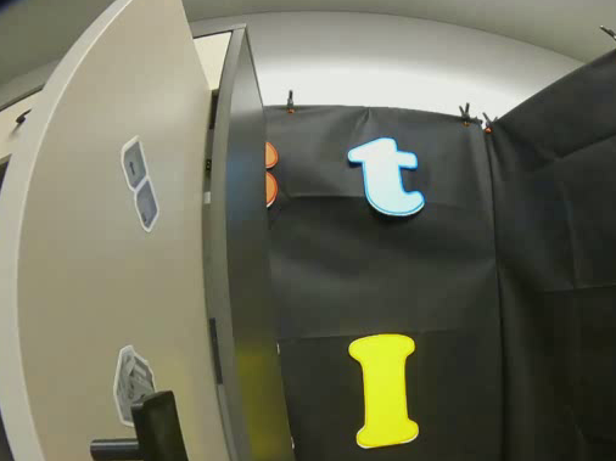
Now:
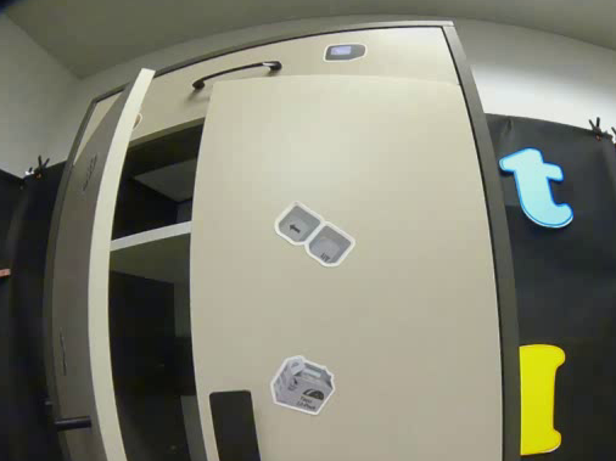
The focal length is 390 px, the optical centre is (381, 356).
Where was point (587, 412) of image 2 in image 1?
[449, 402]
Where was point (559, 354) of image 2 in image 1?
[407, 343]
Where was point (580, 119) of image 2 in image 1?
[449, 106]
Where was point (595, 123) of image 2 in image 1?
[465, 109]
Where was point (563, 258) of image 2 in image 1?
[412, 246]
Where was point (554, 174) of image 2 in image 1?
[407, 162]
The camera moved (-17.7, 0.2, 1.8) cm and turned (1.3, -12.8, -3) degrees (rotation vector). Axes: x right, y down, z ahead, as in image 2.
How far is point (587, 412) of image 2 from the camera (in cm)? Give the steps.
In image 1: (449, 402)
Lens distortion: too large to triangulate
Depth ~ 99.1 cm
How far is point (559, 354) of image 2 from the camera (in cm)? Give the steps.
In image 1: (407, 343)
Lens distortion: too large to triangulate
Depth ~ 98.2 cm
